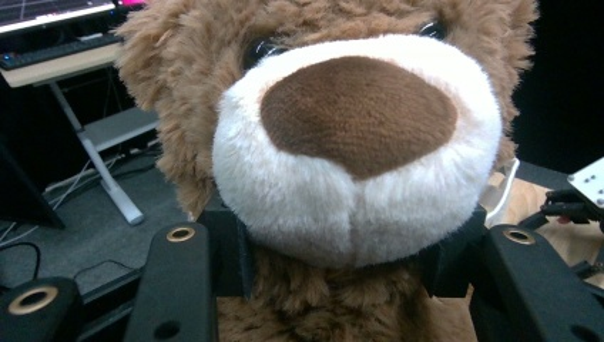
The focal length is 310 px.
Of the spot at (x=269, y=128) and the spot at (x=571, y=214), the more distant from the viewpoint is the spot at (x=571, y=214).
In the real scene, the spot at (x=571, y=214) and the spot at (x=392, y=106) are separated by 49.8 centimeters, point to point.
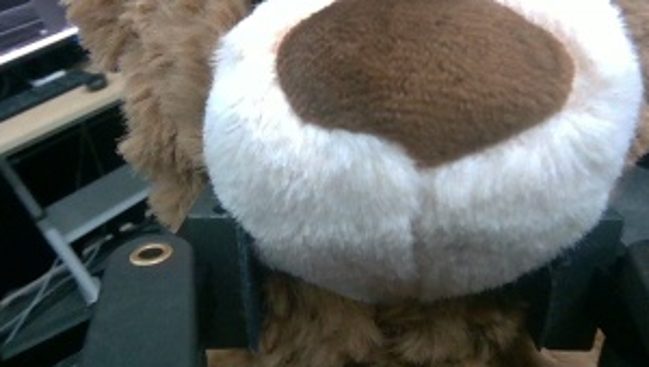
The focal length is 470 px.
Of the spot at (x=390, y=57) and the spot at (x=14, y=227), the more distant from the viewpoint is the spot at (x=14, y=227).
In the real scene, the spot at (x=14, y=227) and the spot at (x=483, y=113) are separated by 202.8 centimeters, point to point.
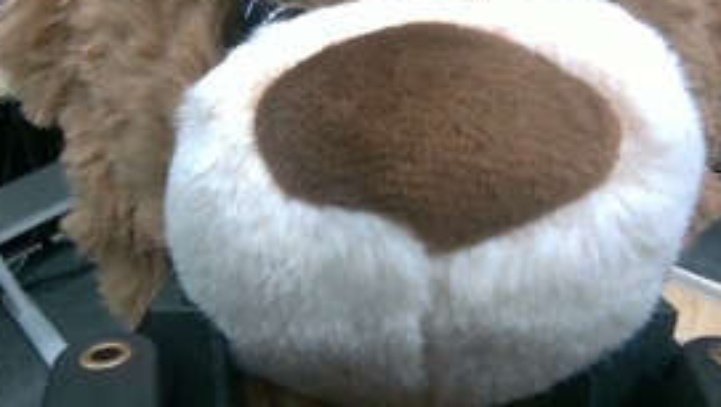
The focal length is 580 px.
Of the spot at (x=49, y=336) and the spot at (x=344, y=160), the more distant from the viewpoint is the spot at (x=49, y=336).
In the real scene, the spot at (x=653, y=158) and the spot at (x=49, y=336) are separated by 176.7 centimeters, point to point.
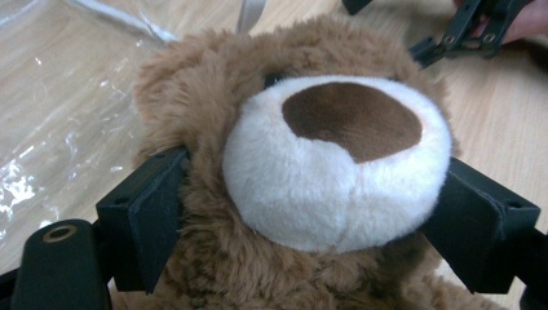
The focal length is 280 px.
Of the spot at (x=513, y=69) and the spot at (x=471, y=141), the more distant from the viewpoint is the spot at (x=513, y=69).
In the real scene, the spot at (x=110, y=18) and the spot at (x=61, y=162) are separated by 13.2 centimeters, point to point.
